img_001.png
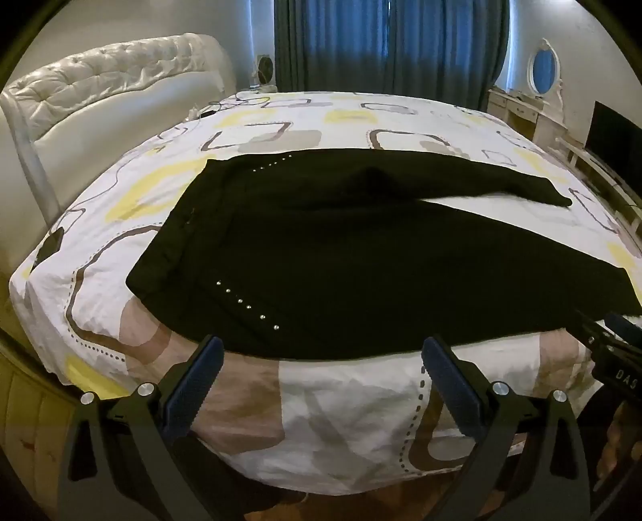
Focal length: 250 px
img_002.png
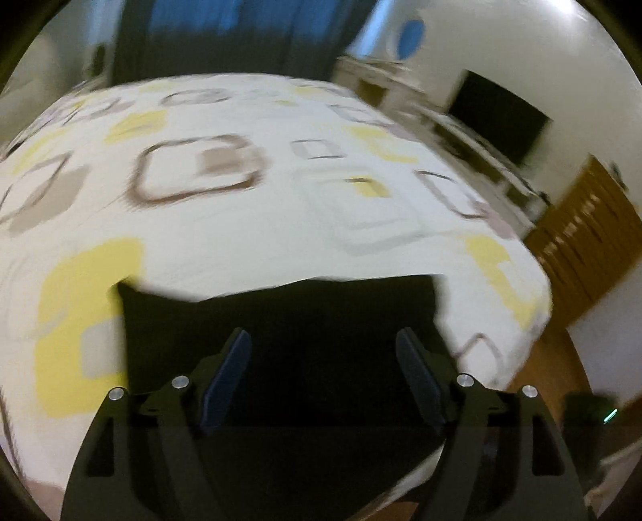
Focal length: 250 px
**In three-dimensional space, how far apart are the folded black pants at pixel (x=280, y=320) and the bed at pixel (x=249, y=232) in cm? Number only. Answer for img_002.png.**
13.7

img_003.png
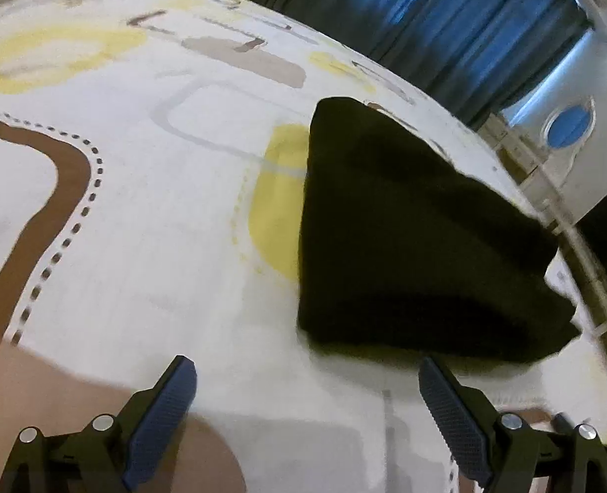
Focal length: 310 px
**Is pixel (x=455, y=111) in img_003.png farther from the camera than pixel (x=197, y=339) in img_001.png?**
yes

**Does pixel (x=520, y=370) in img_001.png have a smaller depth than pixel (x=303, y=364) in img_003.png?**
no

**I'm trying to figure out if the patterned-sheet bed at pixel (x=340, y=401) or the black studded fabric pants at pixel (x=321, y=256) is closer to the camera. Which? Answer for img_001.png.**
patterned-sheet bed

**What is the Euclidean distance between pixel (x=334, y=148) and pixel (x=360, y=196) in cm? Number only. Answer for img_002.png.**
20.3

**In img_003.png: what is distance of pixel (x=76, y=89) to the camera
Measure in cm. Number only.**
16.2

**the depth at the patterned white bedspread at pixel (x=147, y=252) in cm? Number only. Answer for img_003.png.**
12.7

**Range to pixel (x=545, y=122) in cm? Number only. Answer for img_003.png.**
218.4

